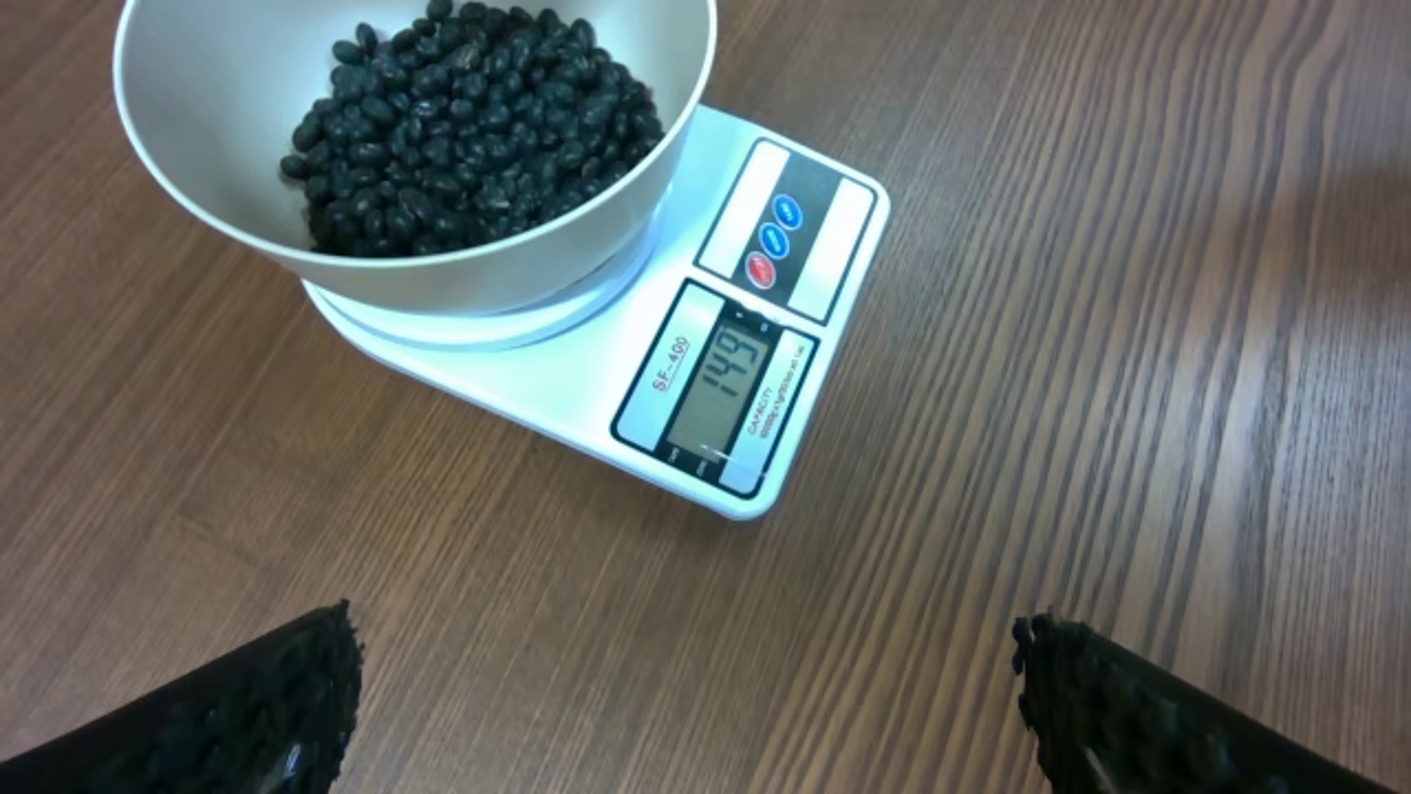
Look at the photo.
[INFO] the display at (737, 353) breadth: 0.021 m
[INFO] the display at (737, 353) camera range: 0.263 m
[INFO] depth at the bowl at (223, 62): 0.229 m
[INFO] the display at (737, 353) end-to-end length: 0.051 m
